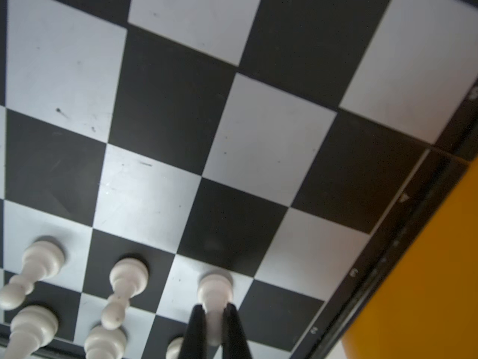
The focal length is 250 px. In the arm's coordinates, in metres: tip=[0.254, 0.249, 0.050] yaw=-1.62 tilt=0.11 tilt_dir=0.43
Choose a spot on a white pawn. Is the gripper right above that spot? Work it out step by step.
White pawn: pixel (213, 291)
Going straight down, the gripper lands at: (209, 292)
Offset right in the picture ≈ 0.002 m
Offset up in the picture ≈ 0.002 m
Picture right, in the arm's axes = (cos(yaw), sin(yaw)) = (cos(-1.62), sin(-1.62)) = (-0.049, -0.999)
Picture up, in the arm's axes = (-sin(yaw), cos(yaw)) = (0.999, -0.049)
Move = offset right * picture right + offset up * picture up = 0.002 * (-0.049, -0.999) + 0.002 * (0.999, -0.049) = (0.002, -0.002) m
Target = tip + move = (0.254, 0.249) + (0.002, -0.002) = (0.256, 0.247) m
Length of the move = sqrt(0.002^2 + (-0.002)^2) = 0.003 m
Lined up (within 0.02 m)? 0.003 < 0.02, so yes
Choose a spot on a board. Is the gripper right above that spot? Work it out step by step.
Board: pixel (172, 97)
Going straight down, the gripper lands at: (209, 292)
Offset right in the picture ≈ -0.013 m
Offset up in the picture ≈ 0.073 m
Picture right, in the arm's axes = (cos(yaw), sin(yaw)) = (cos(-1.62), sin(-1.62)) = (-0.049, -0.999)
Picture up, in the arm's axes = (-sin(yaw), cos(yaw)) = (0.999, -0.049)
Move = offset right * picture right + offset up * picture up = -0.013 * (-0.049, -0.999) + 0.073 * (0.999, -0.049) = (0.074, 0.009) m
Target = tip + move = (0.254, 0.249) + (0.074, 0.009) = (0.328, 0.258) m
Length of the move = sqrt(0.074^2 + 0.009^2) = 0.075 m
Lined up (within 0.02 m)? 0.075 >= 0.02, so no
